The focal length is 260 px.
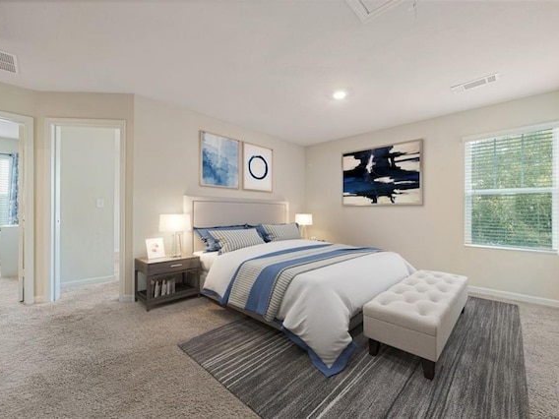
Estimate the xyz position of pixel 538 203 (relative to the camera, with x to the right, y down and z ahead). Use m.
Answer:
(3.16, -0.08, 3.00)

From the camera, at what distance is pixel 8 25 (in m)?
2.07

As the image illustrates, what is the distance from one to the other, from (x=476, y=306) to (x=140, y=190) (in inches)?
167

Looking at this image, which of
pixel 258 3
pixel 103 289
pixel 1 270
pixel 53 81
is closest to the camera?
pixel 258 3

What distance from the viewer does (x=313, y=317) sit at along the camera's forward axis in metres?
1.91

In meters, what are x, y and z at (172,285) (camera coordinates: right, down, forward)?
(-1.26, 0.91, 3.18)

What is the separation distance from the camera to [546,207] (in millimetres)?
2948

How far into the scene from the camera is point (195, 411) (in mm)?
1468

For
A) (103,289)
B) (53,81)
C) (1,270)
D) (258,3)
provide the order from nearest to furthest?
(258,3), (53,81), (103,289), (1,270)

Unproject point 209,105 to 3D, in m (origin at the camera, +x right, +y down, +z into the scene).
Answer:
(-0.93, -1.40, 3.54)

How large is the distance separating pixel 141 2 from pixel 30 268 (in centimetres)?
311

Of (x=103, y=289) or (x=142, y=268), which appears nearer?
(x=142, y=268)

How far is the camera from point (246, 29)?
203cm

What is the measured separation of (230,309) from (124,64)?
2698 mm

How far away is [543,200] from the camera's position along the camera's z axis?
297 centimetres

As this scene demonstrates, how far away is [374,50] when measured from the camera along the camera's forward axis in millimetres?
2226

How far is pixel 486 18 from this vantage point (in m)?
1.81

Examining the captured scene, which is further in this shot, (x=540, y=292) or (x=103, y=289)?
(x=103, y=289)

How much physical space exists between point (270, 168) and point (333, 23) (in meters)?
3.00

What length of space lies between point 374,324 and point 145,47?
9.61 ft

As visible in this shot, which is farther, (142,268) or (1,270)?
(1,270)

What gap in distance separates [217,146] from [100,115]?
1.45 meters

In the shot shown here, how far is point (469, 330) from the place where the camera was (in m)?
2.31
